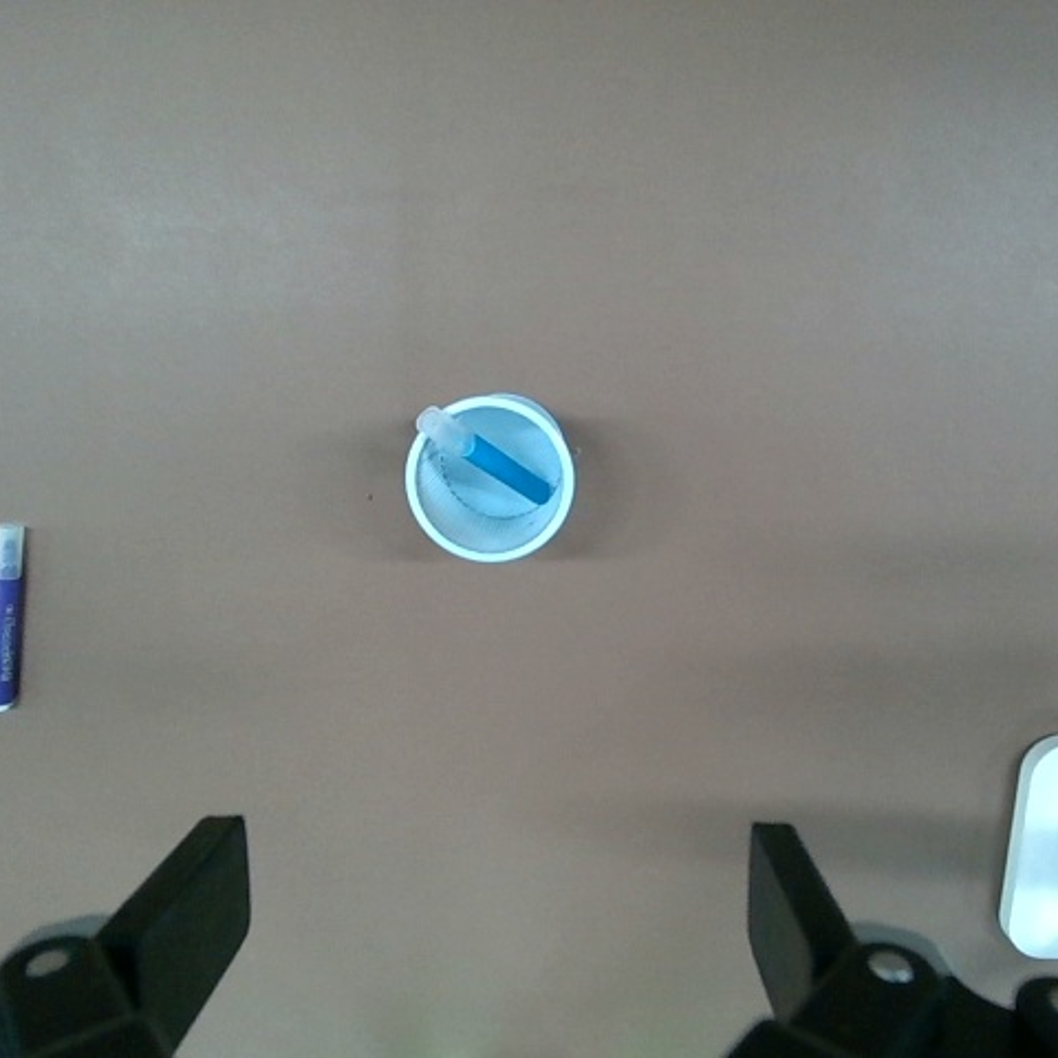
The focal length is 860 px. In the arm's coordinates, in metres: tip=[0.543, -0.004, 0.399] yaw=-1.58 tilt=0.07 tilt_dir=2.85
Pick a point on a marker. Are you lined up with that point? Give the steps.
Marker: at (494, 461)
Going straight down, the gripper lands at: (547, 544)
Error right in the picture ≈ -0.029 m
Error up in the picture ≈ 0.042 m
Picture right, in the arm's axes = (cos(yaw), sin(yaw)) = (cos(-1.58), sin(-1.58)) = (-0.009, -1.000)
Picture up, in the arm's axes = (-sin(yaw), cos(yaw)) = (1.000, -0.009)
Move = error right * picture right + error up * picture up = -0.029 * (-0.009, -1.000) + 0.042 * (1.000, -0.009) = (0.042, 0.029) m
New position = tip + move = (0.543, -0.004) + (0.042, 0.029) = (0.585, 0.025) m
Length of the move = sqrt(0.042^2 + 0.029^2) = 0.051 m
Lined up (within 0.02 m)? 0.051 >= 0.02, so no
